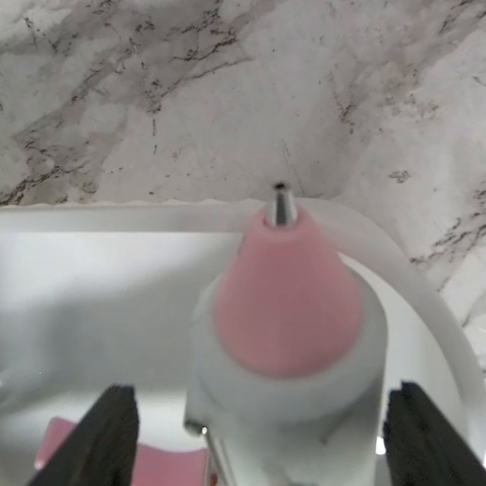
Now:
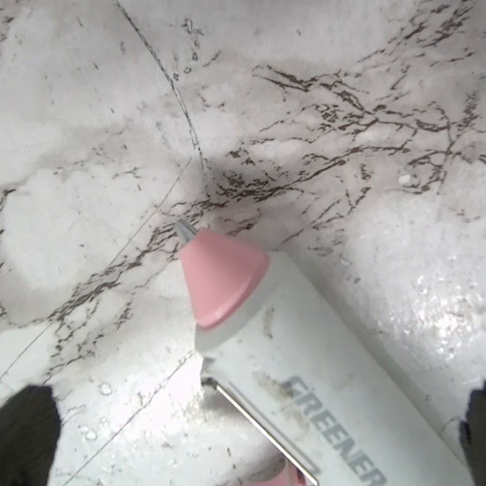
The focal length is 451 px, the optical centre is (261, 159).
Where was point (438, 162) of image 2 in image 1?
out of view
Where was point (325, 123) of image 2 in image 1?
out of view
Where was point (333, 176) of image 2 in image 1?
out of view
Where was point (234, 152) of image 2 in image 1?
out of view
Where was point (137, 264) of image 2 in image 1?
out of view
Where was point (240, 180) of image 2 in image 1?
out of view
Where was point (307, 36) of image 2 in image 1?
out of view
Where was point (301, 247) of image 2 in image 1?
out of view
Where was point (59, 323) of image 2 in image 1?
out of view
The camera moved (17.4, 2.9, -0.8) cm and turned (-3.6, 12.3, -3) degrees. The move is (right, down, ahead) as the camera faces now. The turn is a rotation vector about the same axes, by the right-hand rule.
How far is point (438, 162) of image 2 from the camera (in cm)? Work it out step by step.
Match in image 1: out of view, so can't triangulate
Estimated depth ≈ 16.4 cm
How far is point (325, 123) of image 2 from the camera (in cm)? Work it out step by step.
Match in image 1: out of view, so can't triangulate
Estimated depth ≈ 16.4 cm
